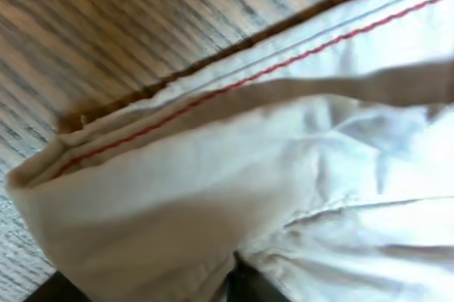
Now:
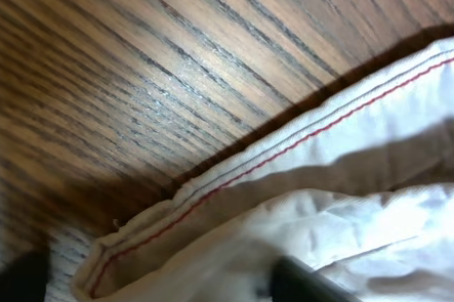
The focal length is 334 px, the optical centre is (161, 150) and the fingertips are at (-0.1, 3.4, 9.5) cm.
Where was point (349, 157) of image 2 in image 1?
[394, 72]
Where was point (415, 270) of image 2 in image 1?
[446, 246]
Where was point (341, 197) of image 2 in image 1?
[370, 104]
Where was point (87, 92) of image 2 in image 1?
out of view
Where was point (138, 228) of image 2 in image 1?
[107, 128]
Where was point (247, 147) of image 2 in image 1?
[255, 44]
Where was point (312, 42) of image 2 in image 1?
out of view
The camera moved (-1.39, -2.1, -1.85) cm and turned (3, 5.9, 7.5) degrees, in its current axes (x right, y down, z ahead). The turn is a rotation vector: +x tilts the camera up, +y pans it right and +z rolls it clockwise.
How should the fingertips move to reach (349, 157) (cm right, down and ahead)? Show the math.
Same point in image 1: (394, 72)
Lens distortion: small
With the camera's turn undone = (394, 72) rotated by (-3, -5.9, -7.5) degrees = (334, 69)
Parallax in y = 69 - 157 = -88 px
Pixels from centre = 69 - 150 = -81 px
Depth = (focal length * move down - pixels from centre * move ahead) / parallax = (334 * (-2.1) - (-81) * (-1.85)) / (-88) = (-701.4 - 149.85) / (-88) = -851.25 / (-88) = 9.7 cm
Right of the camera = (x - centre x) * depth / focal length = (349 - 161) * 9.7 / 334 = 5.5 cm
Down from the camera = (y - centre y) * depth / focal length = (157 - 150) * 9.7 / 334 = 0.2 cm
From the fingertips = (right, down, depth) - fingertips = (5.5, 0.2, 9.7) - (-0.1, 3.4, 9.5) = (5.6, -3.2, 0.2) cm
Between the fingers? no
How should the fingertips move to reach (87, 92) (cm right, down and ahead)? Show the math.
Same point in image 1: out of view, so can't triangulate
Depth by eye ≈ 8.8 cm
Right of the camera = (x - centre x) * depth / focal length = (87 - 161) * 8.8 / 334 = -1.9 cm
Down from the camera = (y - centre y) * depth / focal length = (92 - 150) * 8.8 / 334 = -1.5 cm
From the fingertips = (right, down, depth) - fingertips = (-1.9, -1.5, 8.8) - (-0.1, 3.4, 9.5) = (-1.8, -4.9, -0.7) cm
Between the fingers? no
